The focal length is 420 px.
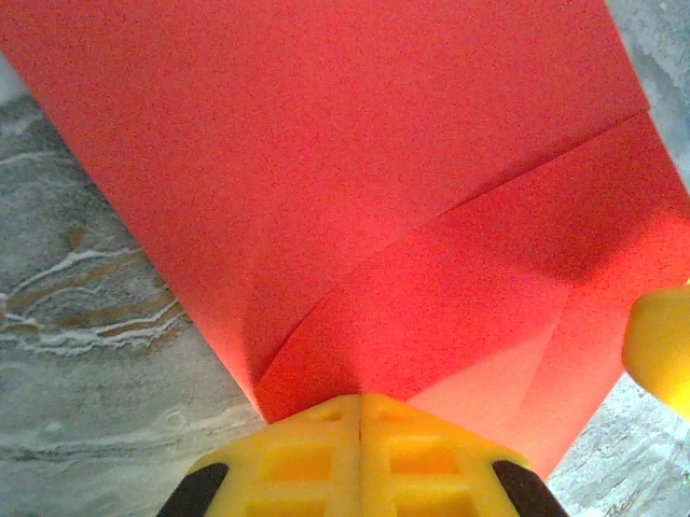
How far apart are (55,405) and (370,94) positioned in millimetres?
71

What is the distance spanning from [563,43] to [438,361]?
0.274ft

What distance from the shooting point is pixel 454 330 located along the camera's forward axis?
0.103 metres

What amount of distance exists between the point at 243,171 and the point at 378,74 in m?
0.031

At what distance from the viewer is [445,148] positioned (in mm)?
88

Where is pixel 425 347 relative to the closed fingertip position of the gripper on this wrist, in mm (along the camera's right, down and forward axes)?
(16, -14, 6)

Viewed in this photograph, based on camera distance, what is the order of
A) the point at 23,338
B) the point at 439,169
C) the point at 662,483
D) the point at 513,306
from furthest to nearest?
the point at 662,483 > the point at 513,306 > the point at 439,169 > the point at 23,338

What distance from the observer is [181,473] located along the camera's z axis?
0.075 m

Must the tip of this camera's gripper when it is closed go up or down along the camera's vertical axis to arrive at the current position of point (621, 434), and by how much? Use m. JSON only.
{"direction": "down", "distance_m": 0.044}

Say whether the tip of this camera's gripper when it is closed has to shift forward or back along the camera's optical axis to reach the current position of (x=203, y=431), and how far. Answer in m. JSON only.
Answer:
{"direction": "back", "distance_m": 0.018}

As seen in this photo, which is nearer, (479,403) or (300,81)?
(300,81)

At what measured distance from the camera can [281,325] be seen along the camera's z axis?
0.077 meters

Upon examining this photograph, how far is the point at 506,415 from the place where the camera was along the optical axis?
12.6 centimetres

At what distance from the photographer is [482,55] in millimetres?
88

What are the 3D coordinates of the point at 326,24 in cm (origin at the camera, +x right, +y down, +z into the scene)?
(-0.4, -3.8, 6.8)

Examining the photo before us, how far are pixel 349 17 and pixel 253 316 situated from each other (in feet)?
0.175

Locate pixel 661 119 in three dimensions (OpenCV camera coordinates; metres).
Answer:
(0.105, -0.047, 0.140)

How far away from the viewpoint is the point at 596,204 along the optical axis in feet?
0.380

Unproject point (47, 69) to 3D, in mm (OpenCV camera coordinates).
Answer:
(-37, -23, 51)

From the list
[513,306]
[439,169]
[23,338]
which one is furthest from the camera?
[513,306]

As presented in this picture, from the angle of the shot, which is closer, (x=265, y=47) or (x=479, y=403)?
(x=265, y=47)

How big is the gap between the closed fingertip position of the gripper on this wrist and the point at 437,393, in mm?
23

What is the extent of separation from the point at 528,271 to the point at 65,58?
0.108 meters

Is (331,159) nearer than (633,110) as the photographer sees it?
Yes

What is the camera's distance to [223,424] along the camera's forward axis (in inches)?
3.03

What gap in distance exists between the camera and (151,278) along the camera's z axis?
0.212 ft

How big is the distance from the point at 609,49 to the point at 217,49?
0.107 m
